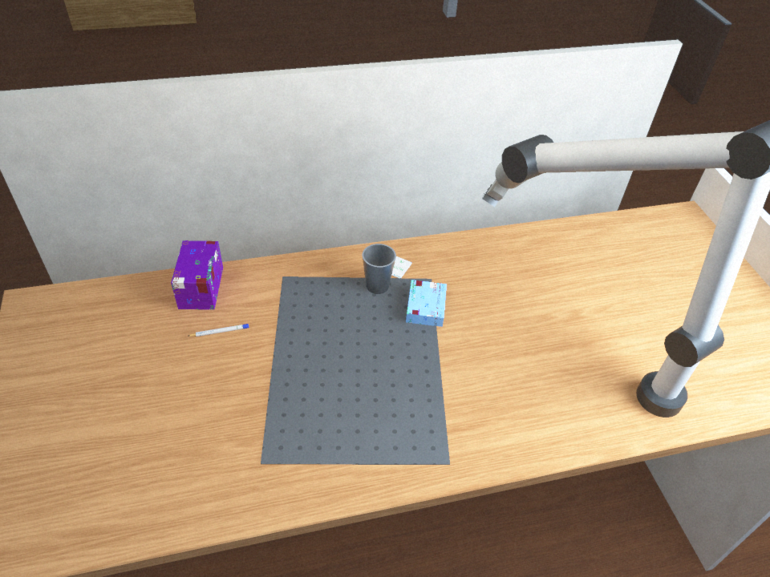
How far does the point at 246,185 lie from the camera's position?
5.100 feet

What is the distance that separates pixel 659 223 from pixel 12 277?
2.115 metres

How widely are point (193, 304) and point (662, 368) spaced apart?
0.847m

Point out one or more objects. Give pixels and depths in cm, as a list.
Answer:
- pen (220,330): 121.9 cm

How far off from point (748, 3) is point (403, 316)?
4.252 metres

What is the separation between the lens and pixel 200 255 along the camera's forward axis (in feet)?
4.124

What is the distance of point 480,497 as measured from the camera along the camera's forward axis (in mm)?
1838

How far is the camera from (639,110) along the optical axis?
1.674 metres

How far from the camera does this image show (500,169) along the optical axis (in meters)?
1.138

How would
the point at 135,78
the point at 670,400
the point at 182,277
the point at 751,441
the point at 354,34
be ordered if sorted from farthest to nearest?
the point at 354,34 → the point at 135,78 → the point at 751,441 → the point at 182,277 → the point at 670,400

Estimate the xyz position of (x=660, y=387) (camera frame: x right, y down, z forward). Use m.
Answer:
(0.468, 0.168, 1.117)

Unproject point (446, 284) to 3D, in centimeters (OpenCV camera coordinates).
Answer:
(12.1, -0.9, 129.8)

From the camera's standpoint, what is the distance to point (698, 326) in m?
1.001

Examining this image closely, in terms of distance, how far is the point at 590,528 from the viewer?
179.1 centimetres

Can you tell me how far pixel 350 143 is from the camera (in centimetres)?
153.8

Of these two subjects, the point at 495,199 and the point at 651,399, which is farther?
the point at 495,199

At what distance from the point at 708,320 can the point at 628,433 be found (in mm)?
245

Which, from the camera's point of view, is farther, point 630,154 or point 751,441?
point 751,441
